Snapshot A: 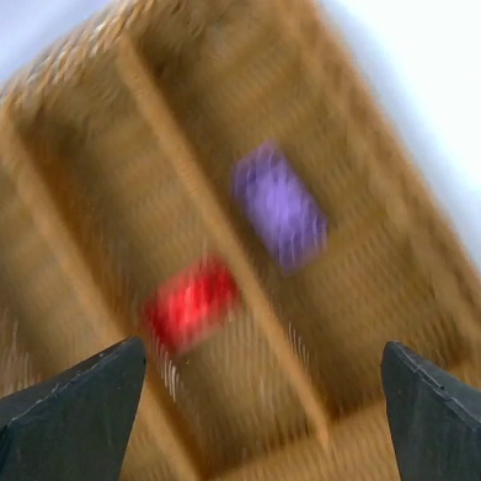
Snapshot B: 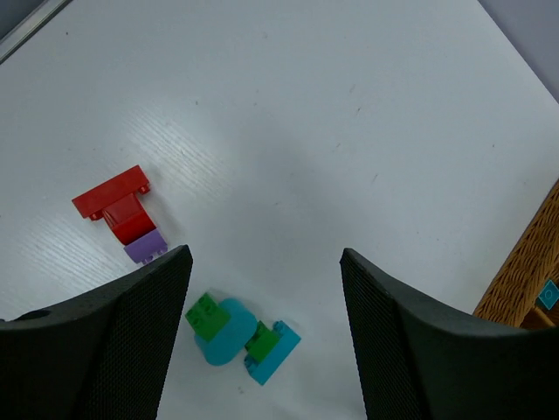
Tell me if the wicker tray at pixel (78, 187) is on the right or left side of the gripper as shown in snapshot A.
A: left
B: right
A
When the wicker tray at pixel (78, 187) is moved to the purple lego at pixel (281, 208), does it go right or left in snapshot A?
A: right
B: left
A
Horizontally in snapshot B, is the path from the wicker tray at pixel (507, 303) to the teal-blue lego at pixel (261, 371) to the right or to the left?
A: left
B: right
A
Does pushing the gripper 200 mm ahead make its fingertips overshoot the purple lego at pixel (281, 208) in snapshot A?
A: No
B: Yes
B
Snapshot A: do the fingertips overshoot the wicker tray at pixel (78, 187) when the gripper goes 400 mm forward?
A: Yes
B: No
A
